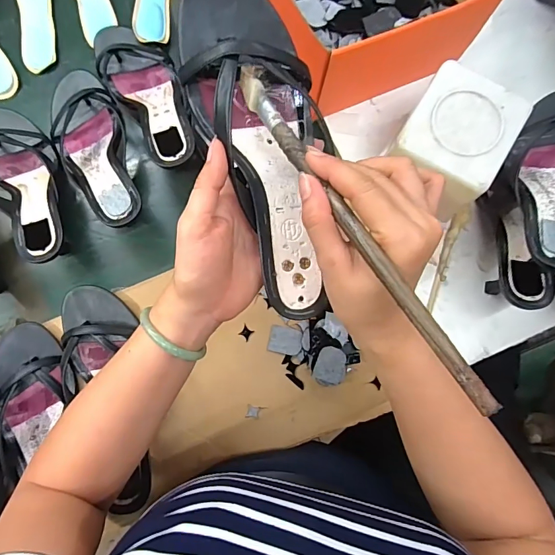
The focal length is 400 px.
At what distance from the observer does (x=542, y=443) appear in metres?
0.861

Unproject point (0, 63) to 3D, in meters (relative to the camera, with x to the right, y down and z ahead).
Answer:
(-0.375, -0.287, 0.539)

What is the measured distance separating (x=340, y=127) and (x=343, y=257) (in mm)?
314

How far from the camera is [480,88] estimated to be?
0.425 metres

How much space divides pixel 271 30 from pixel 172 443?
0.404 m

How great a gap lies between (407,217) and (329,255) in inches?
1.91

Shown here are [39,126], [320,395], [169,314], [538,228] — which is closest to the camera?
[169,314]

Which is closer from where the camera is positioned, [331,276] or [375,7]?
[331,276]

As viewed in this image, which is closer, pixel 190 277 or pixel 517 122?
pixel 190 277

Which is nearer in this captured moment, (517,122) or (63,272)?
(517,122)

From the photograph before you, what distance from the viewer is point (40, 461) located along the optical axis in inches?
11.92

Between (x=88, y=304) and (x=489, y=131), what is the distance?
44.5 centimetres

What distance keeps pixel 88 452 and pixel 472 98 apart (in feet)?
1.535

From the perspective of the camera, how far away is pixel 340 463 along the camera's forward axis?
1.470 ft

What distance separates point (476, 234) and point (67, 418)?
1.556ft

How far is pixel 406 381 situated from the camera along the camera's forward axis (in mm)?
288

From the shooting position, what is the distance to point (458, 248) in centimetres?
49.8

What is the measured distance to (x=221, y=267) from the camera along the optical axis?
0.925 feet

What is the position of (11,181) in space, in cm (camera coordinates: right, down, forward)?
(-34.0, -12.0, 49.6)

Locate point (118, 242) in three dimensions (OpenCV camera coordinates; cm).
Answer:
(-20.8, -4.4, 51.2)

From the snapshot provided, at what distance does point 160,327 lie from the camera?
0.291 m

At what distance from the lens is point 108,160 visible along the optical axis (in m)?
0.491

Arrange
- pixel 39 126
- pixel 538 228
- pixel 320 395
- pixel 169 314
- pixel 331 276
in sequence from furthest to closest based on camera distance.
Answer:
1. pixel 39 126
2. pixel 320 395
3. pixel 538 228
4. pixel 169 314
5. pixel 331 276
